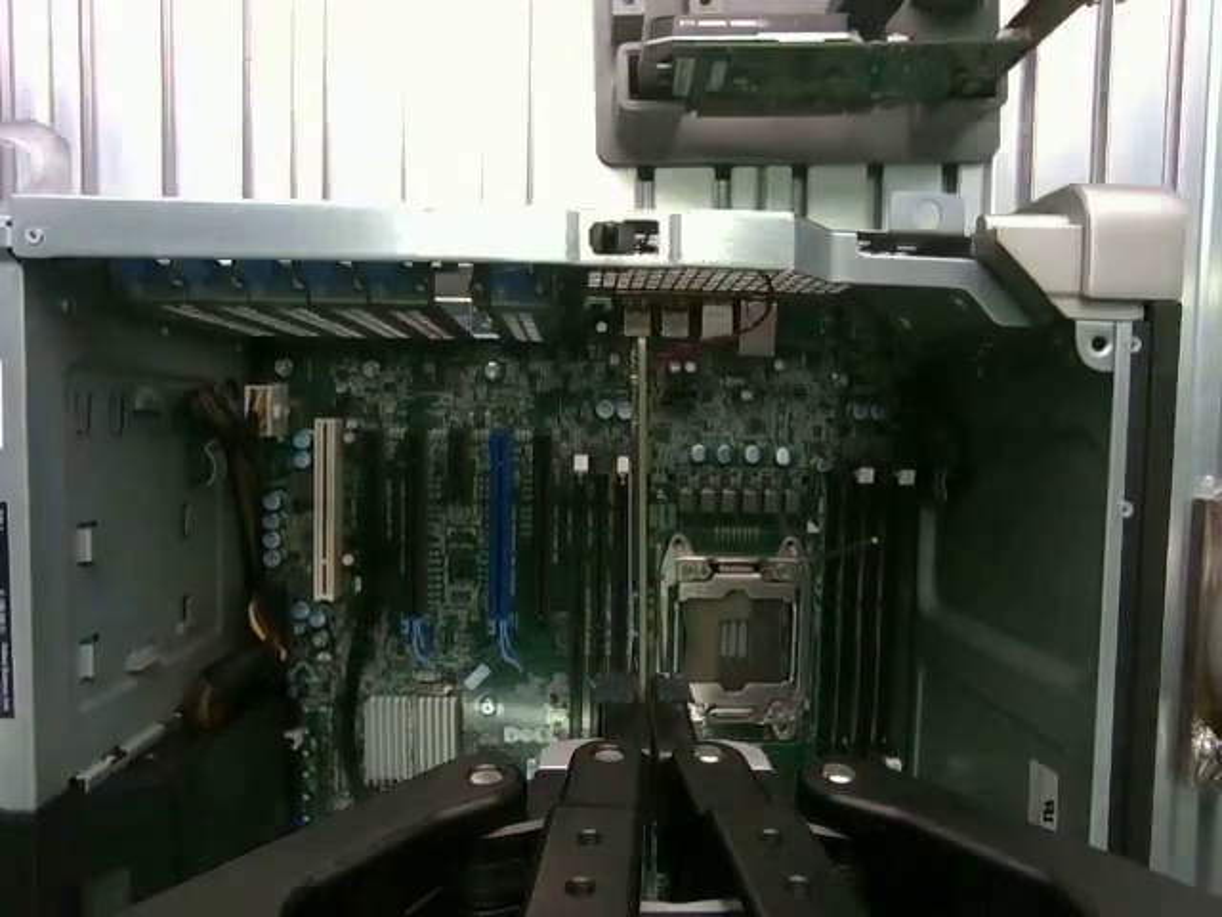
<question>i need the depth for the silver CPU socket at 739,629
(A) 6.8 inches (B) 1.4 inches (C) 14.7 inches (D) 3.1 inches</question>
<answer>(C) 14.7 inches</answer>
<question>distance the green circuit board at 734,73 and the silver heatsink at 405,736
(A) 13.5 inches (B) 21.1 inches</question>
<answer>(A) 13.5 inches</answer>
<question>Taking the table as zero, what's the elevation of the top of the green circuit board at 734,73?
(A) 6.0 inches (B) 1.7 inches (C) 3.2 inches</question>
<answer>(C) 3.2 inches</answer>
